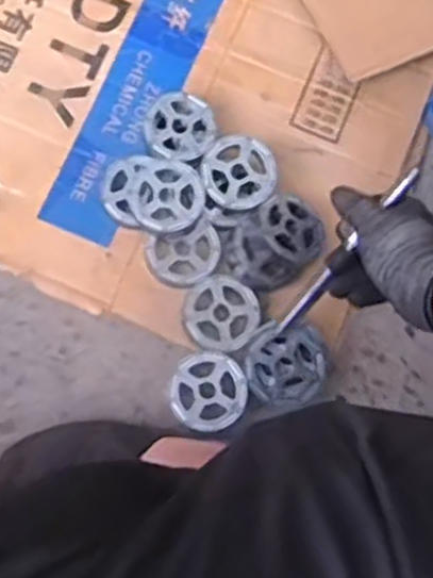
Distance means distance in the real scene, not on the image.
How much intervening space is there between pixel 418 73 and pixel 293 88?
14.5 centimetres

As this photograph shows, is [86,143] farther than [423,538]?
Yes

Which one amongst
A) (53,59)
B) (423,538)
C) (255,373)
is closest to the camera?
(423,538)

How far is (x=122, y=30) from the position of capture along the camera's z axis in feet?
3.00

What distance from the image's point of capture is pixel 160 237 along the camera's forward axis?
0.86m

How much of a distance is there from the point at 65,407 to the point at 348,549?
480 mm

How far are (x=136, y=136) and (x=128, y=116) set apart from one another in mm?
25

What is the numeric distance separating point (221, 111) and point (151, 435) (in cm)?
37.0

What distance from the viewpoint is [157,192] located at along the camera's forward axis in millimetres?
843

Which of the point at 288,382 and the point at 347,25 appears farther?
the point at 347,25

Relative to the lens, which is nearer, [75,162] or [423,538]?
[423,538]

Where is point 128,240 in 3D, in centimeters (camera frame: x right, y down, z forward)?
(-9.5, -5.3, 86.4)

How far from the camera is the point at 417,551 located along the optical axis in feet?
1.33

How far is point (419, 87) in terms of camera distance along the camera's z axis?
92.9 centimetres

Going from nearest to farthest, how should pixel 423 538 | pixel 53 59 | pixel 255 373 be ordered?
pixel 423 538 < pixel 255 373 < pixel 53 59

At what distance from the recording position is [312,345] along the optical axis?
0.82 meters

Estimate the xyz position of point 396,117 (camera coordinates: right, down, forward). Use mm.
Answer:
(203, -195, 921)

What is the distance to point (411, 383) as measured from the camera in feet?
2.87

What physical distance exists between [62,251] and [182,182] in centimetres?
14.7

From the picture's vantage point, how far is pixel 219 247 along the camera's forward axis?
84.9cm

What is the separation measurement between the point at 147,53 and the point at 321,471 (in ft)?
1.98

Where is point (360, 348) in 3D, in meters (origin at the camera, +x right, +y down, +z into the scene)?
(0.151, 0.062, 0.875)

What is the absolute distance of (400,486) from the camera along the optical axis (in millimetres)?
444
